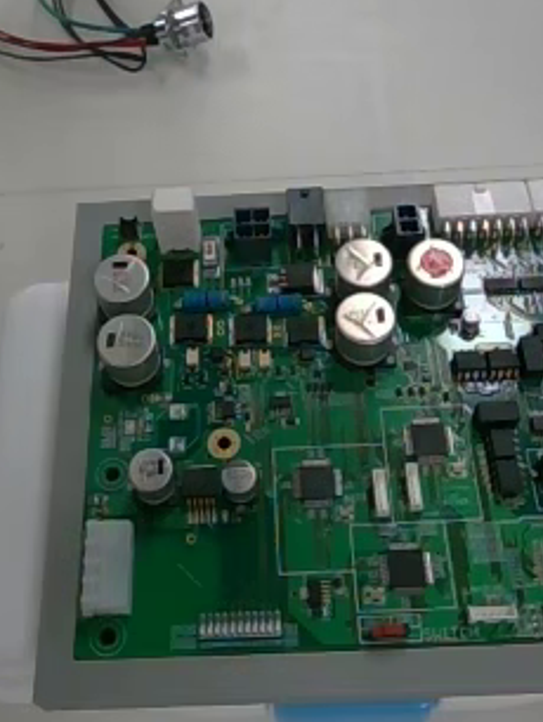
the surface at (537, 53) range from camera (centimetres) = 54
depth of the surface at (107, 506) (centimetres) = 28
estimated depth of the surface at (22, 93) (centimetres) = 54
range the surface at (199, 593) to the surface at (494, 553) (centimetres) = 8
